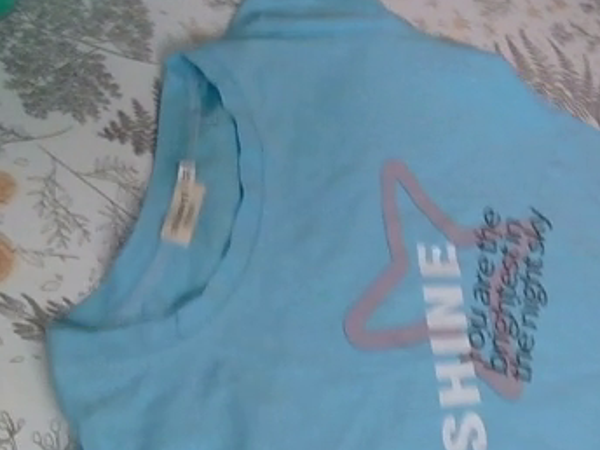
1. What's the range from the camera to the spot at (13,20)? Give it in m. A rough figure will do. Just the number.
0.41
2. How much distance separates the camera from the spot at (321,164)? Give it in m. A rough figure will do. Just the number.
0.46
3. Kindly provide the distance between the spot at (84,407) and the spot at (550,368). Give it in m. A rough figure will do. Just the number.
0.31
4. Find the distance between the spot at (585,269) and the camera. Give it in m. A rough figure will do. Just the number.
0.52
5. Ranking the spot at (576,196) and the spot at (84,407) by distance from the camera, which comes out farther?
spot at (576,196)
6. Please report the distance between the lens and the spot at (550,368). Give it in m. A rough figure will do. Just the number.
0.47
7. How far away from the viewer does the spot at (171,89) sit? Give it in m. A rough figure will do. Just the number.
0.43
